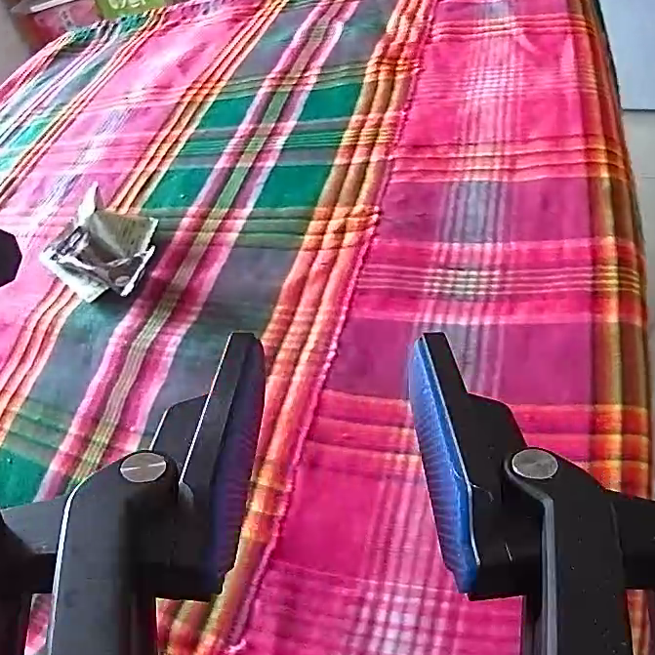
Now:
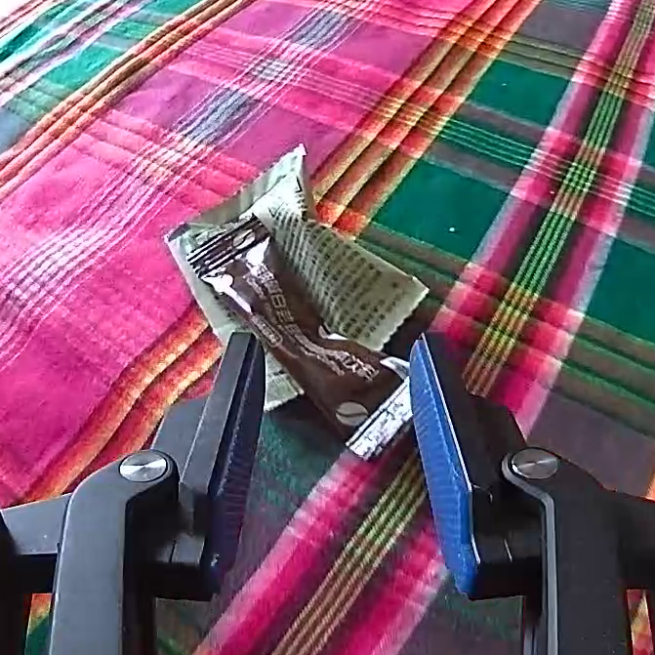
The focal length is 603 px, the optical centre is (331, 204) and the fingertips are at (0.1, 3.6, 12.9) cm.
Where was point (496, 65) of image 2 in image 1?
[214, 103]
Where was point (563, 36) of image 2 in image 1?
[259, 68]
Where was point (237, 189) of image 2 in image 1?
[72, 221]
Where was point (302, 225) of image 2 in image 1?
[95, 216]
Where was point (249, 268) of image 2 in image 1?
[77, 247]
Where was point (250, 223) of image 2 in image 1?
[76, 229]
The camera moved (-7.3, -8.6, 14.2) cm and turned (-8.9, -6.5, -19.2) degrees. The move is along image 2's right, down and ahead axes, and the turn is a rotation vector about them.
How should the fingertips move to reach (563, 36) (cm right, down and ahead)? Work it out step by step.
Match in image 1: (259, 68)
Lens distortion: too large to triangulate
Estimated depth ~ 26.6 cm
Right of the camera ~ 11.1 cm
Down from the camera ~ -8.0 cm
Offset = (right, down, depth) - fingertips = (11.1, -8.0, 26.6) - (0.1, 3.6, 12.9) = (11.0, -11.6, 13.7) cm
Is that point where the fingertips would close? no
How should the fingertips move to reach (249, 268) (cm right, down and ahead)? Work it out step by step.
Match in image 1: (77, 247)
Lens distortion: significant, but it mostly cancels in the depth
Corrected for the turn = (77, 247) rotated by (8.9, 6.5, 19.2) degrees = (166, 82)
Parallax in y = 82 - 268 = -186 px
Pixels from centre = 82 - 204 = -122 px
Depth = (focal length * move down - pixels from centre * move ahead) / parallax = (603 * (-8.6) - (-122) * 14.2) / (-186) = (-5185.8 - (-1732.4)) / (-186) = -3453.4 / (-186) = 18.6 cm
Right of the camera = (x - centre x) * depth / focal length = (249 - 331) * 18.6 / 603 = -2.5 cm
Down from the camera = (y - centre y) * depth / focal length = (268 - 204) * 18.6 / 603 = 2.0 cm
Offset = (right, down, depth) - fingertips = (-2.5, 2.0, 18.6) - (0.1, 3.6, 12.9) = (-2.6, -1.6, 5.7) cm
Is that point where the fingertips would close? no
